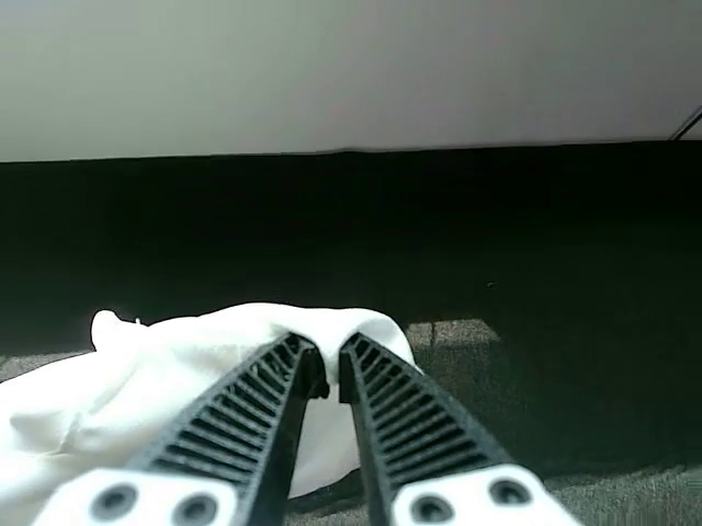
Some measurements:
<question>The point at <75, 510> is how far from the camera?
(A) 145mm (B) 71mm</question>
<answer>(B) 71mm</answer>
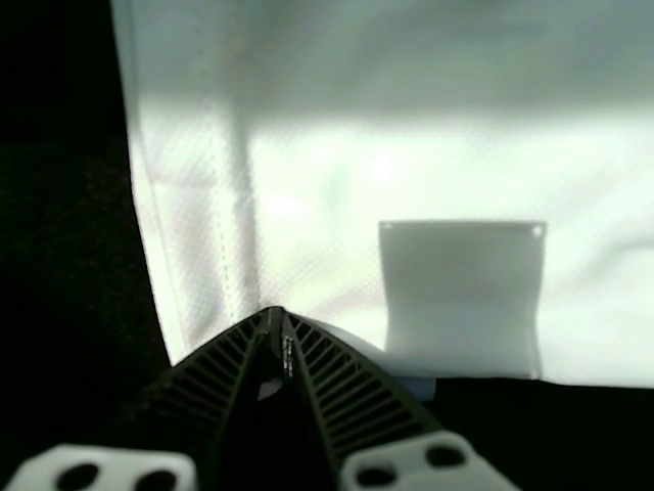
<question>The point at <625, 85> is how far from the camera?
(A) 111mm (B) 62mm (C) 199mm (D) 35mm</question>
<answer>(A) 111mm</answer>
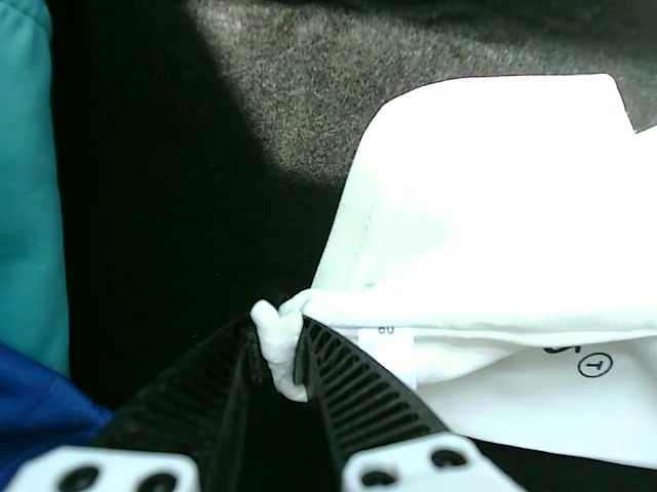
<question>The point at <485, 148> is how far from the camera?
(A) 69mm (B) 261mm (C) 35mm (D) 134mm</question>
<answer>(D) 134mm</answer>
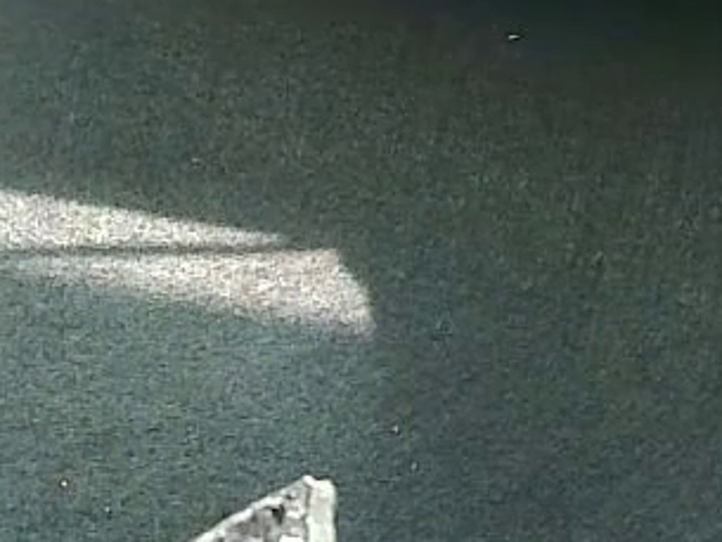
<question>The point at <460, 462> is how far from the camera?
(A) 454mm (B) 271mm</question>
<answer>(B) 271mm</answer>
